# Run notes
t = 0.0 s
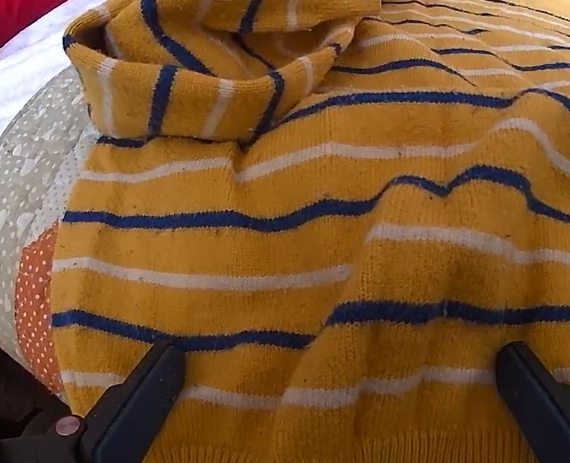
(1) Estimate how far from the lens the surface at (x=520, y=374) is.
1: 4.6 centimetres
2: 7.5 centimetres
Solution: 2
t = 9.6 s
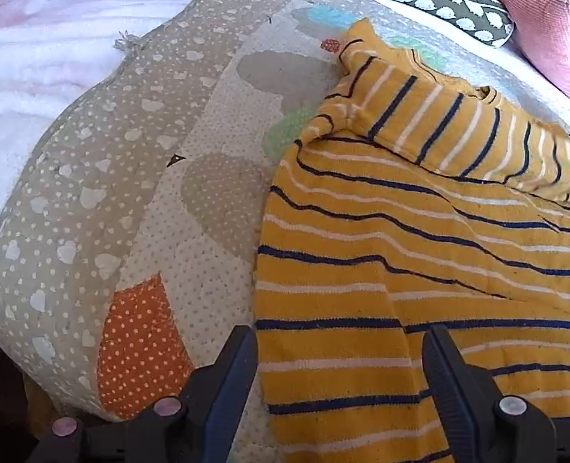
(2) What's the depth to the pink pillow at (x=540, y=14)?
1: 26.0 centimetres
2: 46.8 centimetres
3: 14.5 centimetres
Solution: 2
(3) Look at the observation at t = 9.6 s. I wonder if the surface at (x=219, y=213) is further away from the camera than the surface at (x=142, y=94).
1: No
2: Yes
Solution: 1
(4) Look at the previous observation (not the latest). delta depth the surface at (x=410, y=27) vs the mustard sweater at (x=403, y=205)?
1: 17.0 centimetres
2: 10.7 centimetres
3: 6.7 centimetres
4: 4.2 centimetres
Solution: 2
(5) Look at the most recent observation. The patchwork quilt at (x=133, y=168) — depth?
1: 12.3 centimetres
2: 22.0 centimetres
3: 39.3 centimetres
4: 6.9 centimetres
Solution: 2
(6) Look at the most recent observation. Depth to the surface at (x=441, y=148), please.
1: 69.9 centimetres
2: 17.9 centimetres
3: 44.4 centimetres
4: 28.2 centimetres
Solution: 4
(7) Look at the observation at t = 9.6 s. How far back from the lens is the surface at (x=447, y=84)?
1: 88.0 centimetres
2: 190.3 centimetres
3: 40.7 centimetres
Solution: 3
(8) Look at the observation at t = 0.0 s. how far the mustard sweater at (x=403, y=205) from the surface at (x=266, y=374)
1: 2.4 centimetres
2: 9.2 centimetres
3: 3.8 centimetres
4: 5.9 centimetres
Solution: 4
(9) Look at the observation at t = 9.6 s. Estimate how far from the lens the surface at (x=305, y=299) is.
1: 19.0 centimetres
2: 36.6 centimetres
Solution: 1
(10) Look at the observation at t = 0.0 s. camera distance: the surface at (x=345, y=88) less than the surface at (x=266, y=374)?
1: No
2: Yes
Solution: 1
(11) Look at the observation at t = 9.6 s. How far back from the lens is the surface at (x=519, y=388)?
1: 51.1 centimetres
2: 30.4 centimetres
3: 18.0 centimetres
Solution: 3
